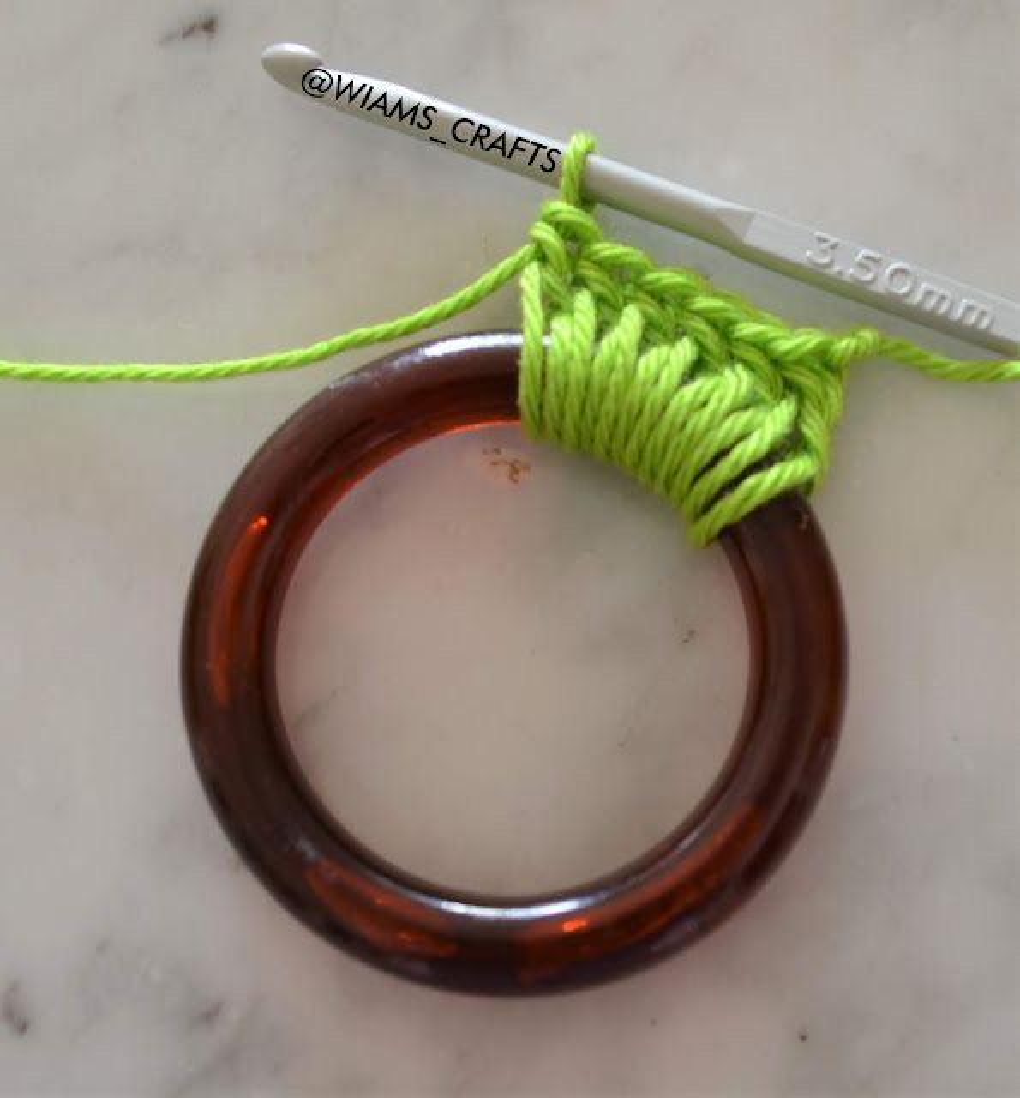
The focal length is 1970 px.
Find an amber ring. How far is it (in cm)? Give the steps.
Location: (419, 904)
Edges: (203, 555), (774, 863)
Apparent size = √((774 − 203)² + (863 − 555)²) = 649 px
True size ≈ 5.5 cm
Depth = focal length × true size / apparent size = 1970 × 5.5 / 649 = 16.7 cm
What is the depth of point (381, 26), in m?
0.18
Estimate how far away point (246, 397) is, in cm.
18.2
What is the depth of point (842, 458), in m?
0.18
